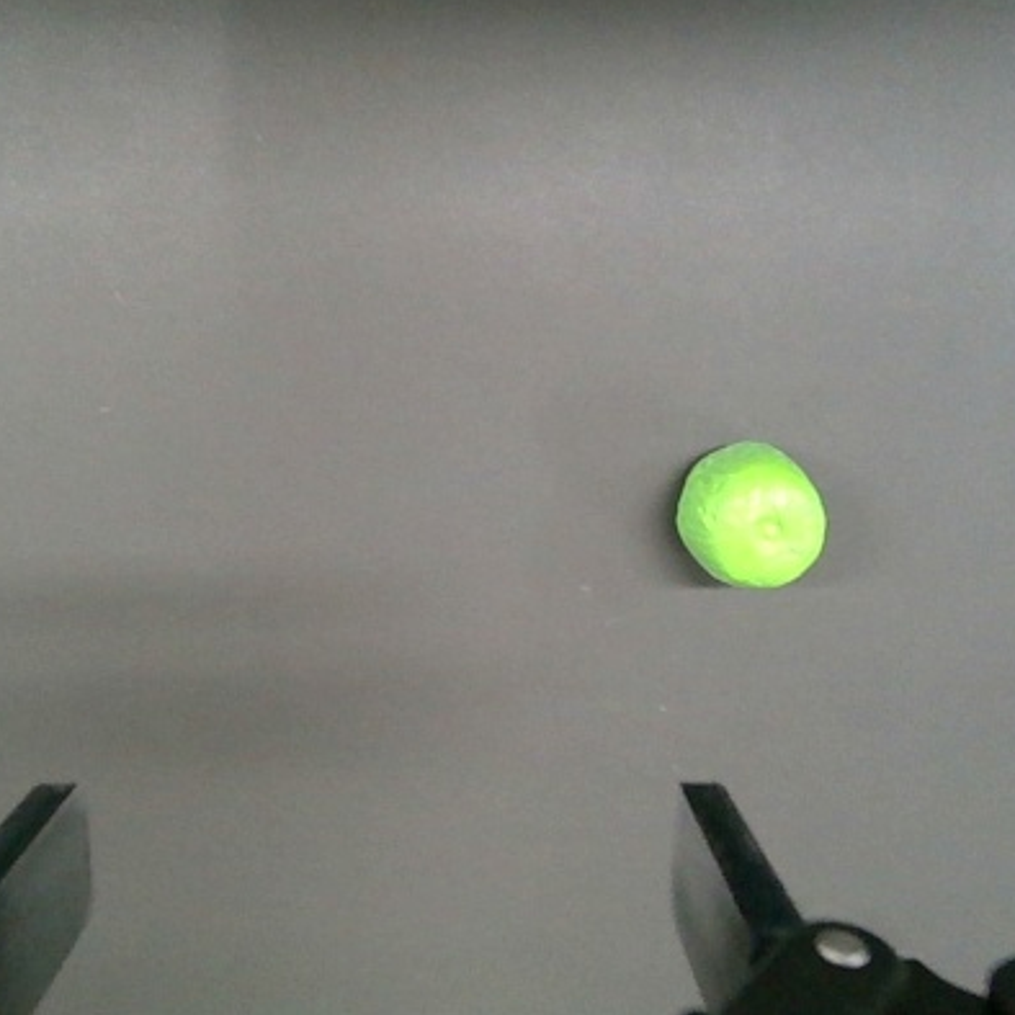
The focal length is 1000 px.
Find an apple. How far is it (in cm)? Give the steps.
Location: (753, 519)
Edge pixels: (696, 463), (805, 572)
Apparent span = sqrt((805 - 696)^2 + (572 - 463)^2) = 154 px
Physical span ≈ 8.0 cm
Depth = focal length * physical span / apparent span = 1000 * 8.0 / 154 = 51.9 cm
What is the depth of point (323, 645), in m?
0.579
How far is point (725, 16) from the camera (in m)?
0.524
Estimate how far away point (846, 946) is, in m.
0.102
